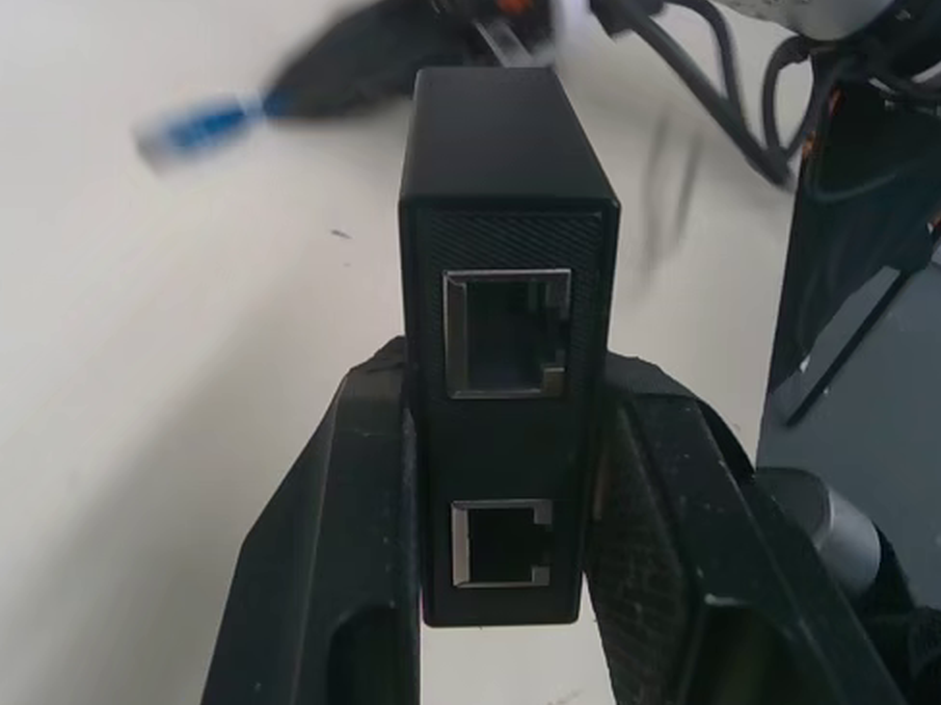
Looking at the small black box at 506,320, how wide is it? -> 0.019 meters.
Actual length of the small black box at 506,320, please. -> 0.072 meters.
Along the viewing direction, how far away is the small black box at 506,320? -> 0.074 meters.
